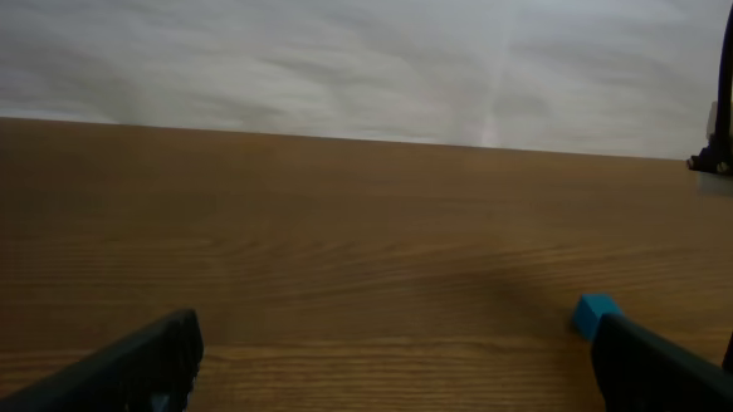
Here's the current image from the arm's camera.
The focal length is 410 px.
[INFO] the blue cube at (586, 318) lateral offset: 150 mm to the right
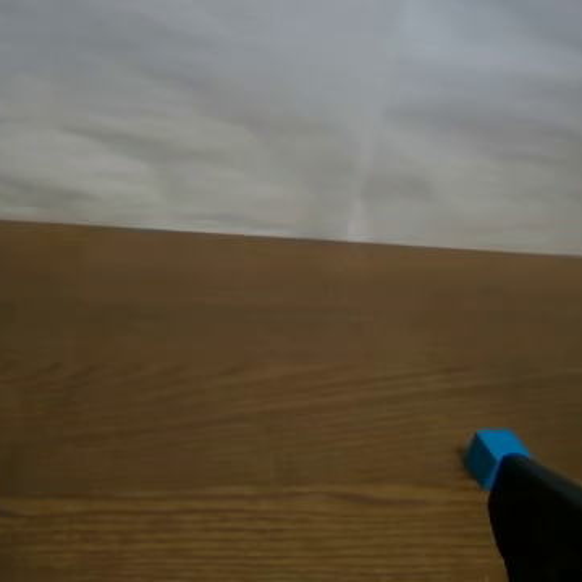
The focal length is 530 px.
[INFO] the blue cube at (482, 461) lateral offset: 150 mm to the right
